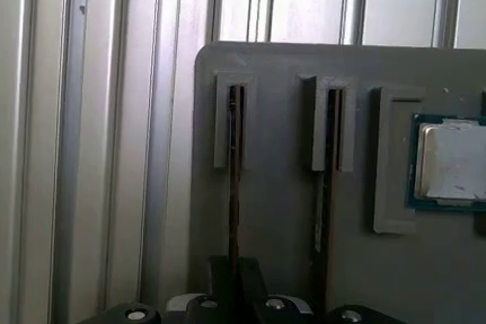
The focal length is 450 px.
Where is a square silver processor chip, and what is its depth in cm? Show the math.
Position in the image: (459, 150)
Edge pixels: (455, 201), (461, 120)
Size in pixels = sqrt((461 - 455)^2 + (201 - 120)^2) = 81 px
True size: about 3.2 cm
Distance = focal length * true size / size in pixels = 450 * 3.2 / 81 = 17.8 cm
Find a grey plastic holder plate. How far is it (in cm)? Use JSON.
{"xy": [471, 278], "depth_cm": 18.4}
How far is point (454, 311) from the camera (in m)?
0.185
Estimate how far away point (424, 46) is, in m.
0.182
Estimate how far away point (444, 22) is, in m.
0.185
